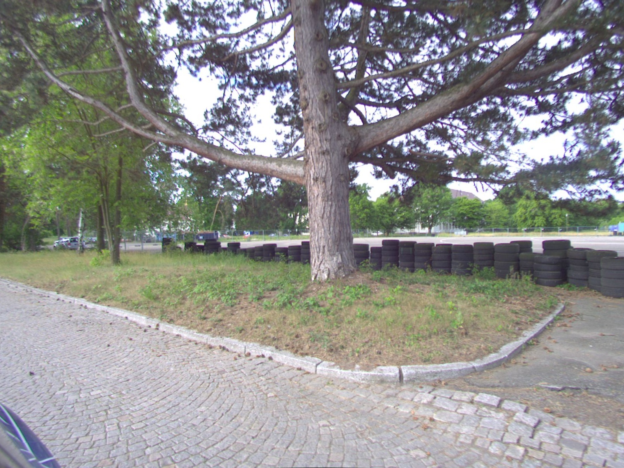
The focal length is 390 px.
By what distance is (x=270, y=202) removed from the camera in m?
14.5

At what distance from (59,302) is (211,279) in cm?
369

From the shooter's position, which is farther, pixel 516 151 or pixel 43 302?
pixel 43 302

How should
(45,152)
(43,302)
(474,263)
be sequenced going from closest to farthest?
(43,302), (474,263), (45,152)

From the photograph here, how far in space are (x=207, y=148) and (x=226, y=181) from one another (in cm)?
499

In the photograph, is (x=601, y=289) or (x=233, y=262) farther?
(x=233, y=262)

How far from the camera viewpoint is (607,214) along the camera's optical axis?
403 inches

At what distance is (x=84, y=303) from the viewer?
29.5ft

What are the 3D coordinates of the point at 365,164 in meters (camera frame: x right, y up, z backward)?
(1.45, 1.80, -10.39)

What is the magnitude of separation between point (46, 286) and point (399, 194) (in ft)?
37.8

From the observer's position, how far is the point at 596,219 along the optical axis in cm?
1053

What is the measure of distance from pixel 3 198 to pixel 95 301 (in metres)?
22.2

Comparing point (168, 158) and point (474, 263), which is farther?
point (168, 158)

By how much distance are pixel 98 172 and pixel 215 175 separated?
449 centimetres

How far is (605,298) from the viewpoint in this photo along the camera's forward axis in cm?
791

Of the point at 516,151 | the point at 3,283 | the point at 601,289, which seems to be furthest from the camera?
the point at 3,283

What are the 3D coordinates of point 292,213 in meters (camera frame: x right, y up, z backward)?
(-0.78, 0.77, -15.41)

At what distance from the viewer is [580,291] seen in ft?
28.9

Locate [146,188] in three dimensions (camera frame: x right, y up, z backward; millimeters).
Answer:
(-7980, 2129, -19095)

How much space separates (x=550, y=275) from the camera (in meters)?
9.41

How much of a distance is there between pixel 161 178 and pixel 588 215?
18529 mm

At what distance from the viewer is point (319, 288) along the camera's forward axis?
7.33 meters

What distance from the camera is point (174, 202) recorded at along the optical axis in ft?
66.9
